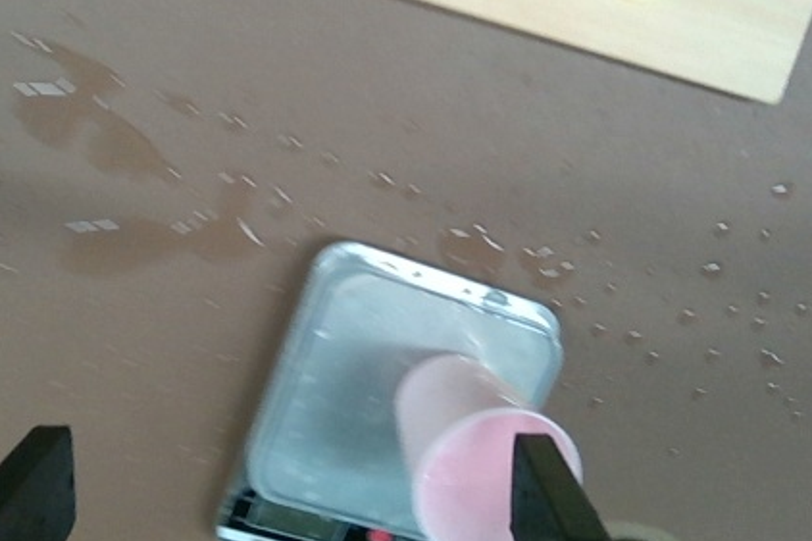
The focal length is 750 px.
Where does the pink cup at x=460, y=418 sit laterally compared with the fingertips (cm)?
Around 6.3cm right.

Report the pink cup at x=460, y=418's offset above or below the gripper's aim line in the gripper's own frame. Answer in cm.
You'd move 5.3cm down.

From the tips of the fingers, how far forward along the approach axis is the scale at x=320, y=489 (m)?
About 0.240m, forward only.

